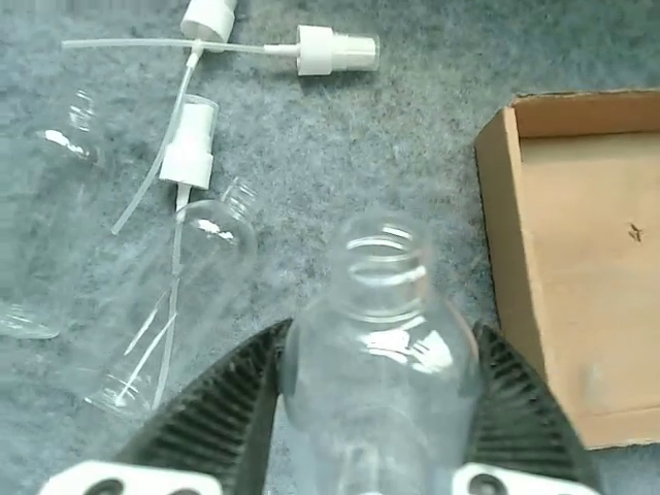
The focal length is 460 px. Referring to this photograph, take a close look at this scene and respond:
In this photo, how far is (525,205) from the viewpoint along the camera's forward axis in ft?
0.66

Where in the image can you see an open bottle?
(381,288)

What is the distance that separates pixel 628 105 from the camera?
22.4 centimetres

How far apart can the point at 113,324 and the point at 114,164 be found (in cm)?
7.8

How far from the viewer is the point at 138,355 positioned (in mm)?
219

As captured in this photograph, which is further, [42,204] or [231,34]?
[231,34]

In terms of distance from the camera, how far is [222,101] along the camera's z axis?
240 millimetres

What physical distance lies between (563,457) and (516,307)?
5.41 inches

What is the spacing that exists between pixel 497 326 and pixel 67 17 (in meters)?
0.27

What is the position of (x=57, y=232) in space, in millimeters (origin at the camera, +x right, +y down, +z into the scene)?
(-137, -8, 224)

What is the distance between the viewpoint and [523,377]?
10.1cm

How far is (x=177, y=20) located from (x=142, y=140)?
0.07 metres

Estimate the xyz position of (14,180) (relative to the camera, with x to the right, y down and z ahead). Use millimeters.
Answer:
(-159, -33, 226)

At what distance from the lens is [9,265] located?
8.66 inches

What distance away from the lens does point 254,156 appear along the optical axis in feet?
0.78

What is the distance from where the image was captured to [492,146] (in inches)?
8.73
